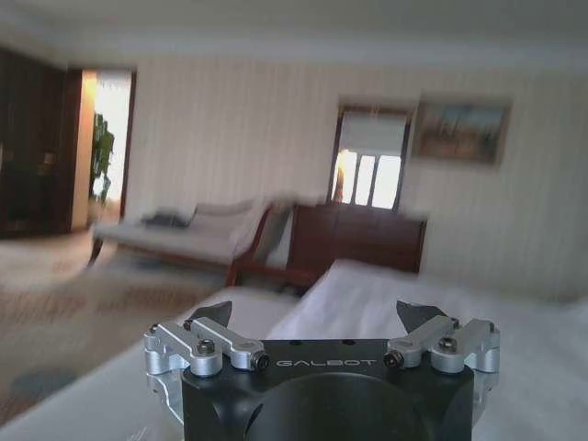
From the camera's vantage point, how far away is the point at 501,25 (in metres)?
2.82

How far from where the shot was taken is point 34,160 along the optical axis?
3891 mm

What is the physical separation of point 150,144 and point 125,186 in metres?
0.55

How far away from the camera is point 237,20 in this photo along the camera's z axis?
3303 millimetres

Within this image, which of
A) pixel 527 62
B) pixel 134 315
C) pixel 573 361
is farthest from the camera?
pixel 527 62

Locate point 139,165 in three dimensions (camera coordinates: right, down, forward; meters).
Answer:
(-1.711, -0.645, 3.971)

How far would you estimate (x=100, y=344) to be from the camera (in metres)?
1.90

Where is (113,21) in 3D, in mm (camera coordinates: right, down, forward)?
(-1844, -2065, 3660)

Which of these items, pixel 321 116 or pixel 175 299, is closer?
pixel 175 299

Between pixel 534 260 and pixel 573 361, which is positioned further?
pixel 534 260

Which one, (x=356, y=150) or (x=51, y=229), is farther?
(x=51, y=229)

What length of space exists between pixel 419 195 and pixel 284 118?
1507 millimetres

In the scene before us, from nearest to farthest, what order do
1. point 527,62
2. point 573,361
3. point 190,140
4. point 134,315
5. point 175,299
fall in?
1. point 573,361
2. point 134,315
3. point 175,299
4. point 527,62
5. point 190,140

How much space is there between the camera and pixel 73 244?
12.907 ft

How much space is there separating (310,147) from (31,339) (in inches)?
104.45

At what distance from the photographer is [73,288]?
2.64m

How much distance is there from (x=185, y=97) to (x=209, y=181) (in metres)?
0.92

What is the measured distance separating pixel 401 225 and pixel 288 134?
56.96 inches

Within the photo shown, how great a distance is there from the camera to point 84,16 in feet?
11.89

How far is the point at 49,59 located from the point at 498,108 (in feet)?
15.36

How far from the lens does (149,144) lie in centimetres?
393.2

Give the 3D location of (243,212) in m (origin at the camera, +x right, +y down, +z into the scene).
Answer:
(-0.528, -0.121, 3.694)

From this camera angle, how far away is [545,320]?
1198 mm
